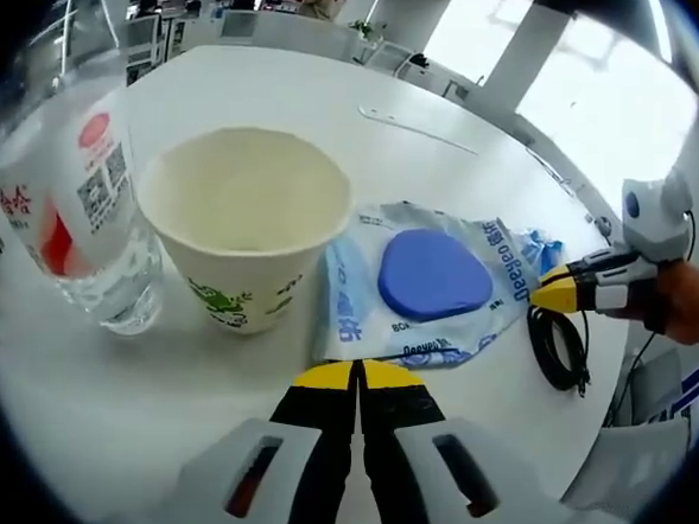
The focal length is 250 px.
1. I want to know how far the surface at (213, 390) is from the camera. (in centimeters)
9.8 cm.
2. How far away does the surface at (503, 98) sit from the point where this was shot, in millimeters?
2043 mm.
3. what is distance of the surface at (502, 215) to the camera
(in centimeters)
32.0 cm.
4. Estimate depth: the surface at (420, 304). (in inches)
6.2 in.
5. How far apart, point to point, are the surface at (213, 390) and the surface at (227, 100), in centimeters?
35.1 cm.
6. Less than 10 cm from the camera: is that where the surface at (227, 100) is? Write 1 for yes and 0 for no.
0
